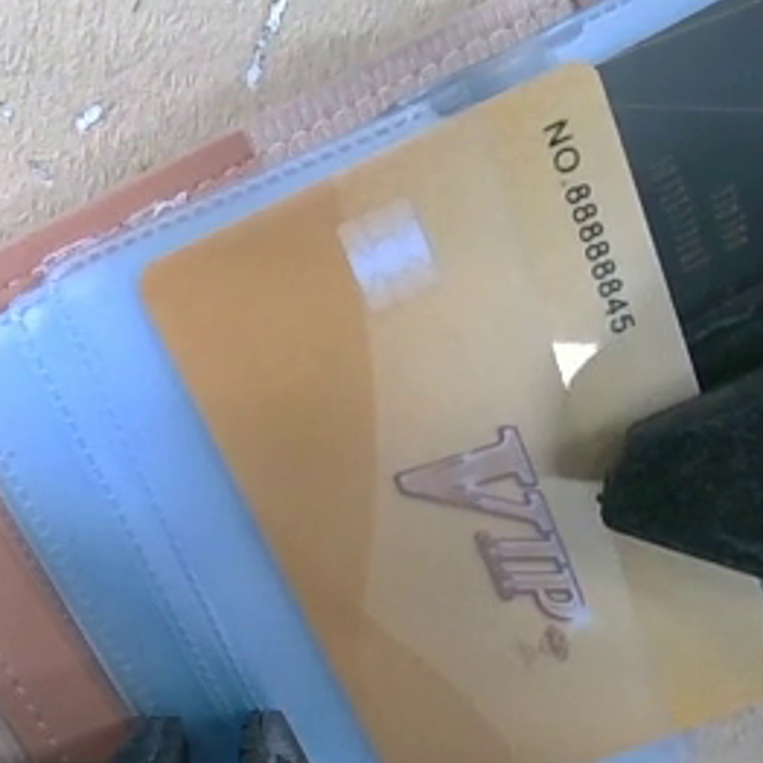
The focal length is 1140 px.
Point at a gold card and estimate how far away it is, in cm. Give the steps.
Location: (423, 348)
Endpoints: (280, 566), (688, 367)
Size in pixels = √((688 − 280)² + (566 − 367)²) = 454 px
Physical size ≈ 5.3 cm
Depth = focal length × physical size ÷ size in pixels = 1140 × 5.3 ÷ 454 = 13.3 cm
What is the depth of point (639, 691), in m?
0.15
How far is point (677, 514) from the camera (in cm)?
12.9
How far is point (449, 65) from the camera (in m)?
0.14
